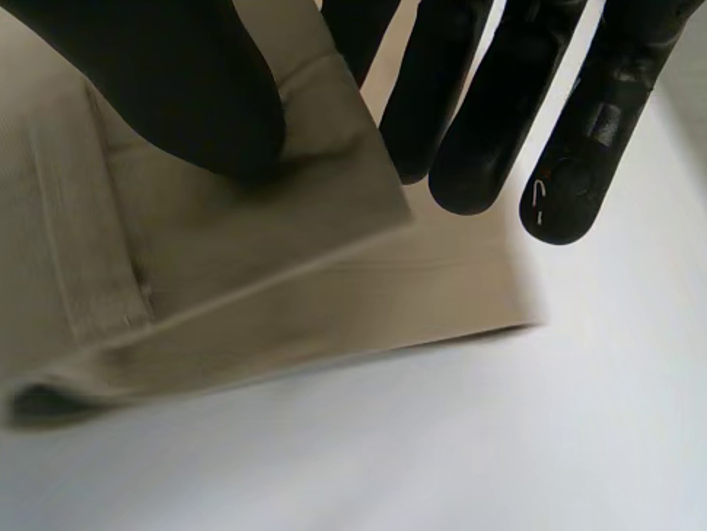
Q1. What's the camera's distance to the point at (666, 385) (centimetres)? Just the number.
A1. 43

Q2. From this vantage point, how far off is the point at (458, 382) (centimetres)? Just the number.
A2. 30

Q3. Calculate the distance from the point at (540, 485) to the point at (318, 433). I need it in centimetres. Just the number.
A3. 14

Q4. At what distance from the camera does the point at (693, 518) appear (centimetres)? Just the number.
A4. 40

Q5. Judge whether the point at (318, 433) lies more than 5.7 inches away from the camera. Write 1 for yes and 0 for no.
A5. 1

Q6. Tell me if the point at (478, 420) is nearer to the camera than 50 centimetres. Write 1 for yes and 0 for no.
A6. 1

